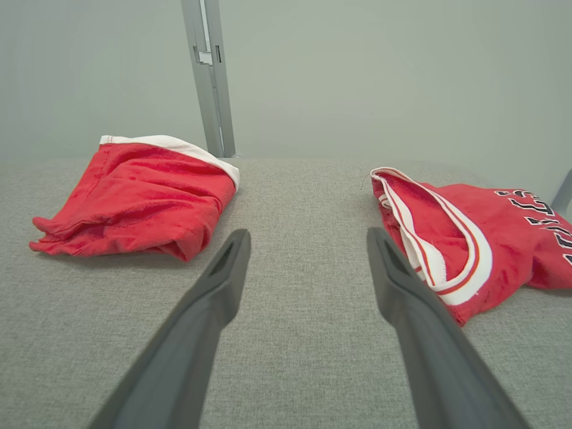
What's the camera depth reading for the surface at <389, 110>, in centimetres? 64.9
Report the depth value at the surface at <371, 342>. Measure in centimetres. 20.0
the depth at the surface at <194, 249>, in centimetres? 25.2
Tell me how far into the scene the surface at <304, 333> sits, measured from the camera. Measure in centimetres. 20.5
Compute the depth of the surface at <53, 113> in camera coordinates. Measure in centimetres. 66.8
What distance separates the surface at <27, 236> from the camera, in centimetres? 29.7
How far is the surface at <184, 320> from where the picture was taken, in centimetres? 7.2
